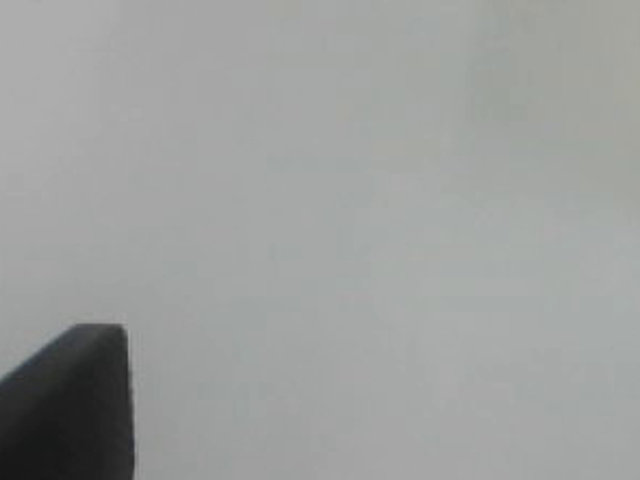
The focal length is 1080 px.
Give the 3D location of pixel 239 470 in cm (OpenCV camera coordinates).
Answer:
(-2.6, 7.5, 37.7)

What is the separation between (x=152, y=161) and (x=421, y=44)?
5.01 inches

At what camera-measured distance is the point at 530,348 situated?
1.296 ft

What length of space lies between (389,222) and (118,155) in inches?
4.46

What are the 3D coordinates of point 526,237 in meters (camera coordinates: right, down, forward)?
(0.080, 0.000, 0.419)

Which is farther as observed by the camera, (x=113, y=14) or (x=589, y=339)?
(x=113, y=14)

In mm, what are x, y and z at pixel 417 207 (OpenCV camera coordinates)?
(38, -13, 429)

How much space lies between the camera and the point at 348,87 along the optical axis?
1.516ft

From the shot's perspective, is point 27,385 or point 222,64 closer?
point 27,385

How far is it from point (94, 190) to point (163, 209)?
0.029m

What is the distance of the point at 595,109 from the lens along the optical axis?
45.1cm

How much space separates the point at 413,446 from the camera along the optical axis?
378mm

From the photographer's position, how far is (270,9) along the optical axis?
0.487 meters

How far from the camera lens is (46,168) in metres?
0.446

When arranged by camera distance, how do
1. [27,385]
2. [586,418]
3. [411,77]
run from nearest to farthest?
[27,385]
[586,418]
[411,77]

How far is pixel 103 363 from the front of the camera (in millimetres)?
113

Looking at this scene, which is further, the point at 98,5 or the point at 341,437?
the point at 98,5

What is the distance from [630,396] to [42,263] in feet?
0.723

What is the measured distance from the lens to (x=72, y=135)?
1.488 feet

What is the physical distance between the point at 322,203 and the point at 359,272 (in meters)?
0.035

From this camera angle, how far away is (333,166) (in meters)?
0.441

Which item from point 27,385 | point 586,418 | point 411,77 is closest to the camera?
point 27,385
